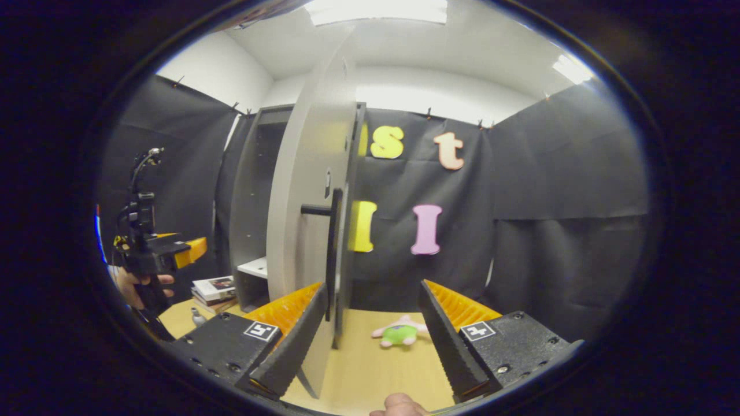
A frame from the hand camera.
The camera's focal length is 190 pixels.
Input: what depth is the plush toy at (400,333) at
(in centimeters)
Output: Estimated at 55.3 centimeters.
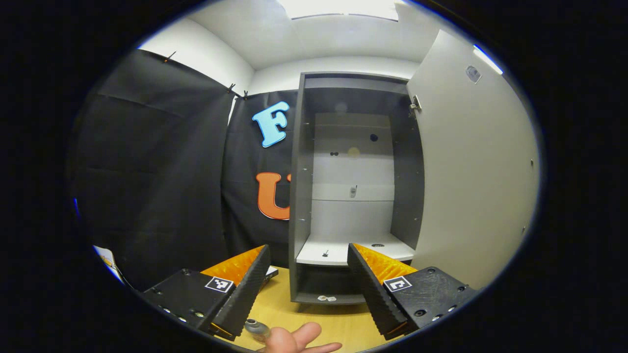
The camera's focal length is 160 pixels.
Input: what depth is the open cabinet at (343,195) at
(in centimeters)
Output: Estimated at 62.6 centimeters.
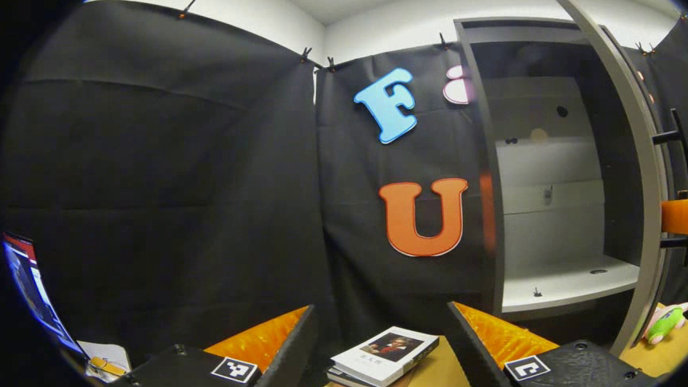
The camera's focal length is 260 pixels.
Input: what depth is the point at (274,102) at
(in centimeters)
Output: Estimated at 91.2 centimeters.
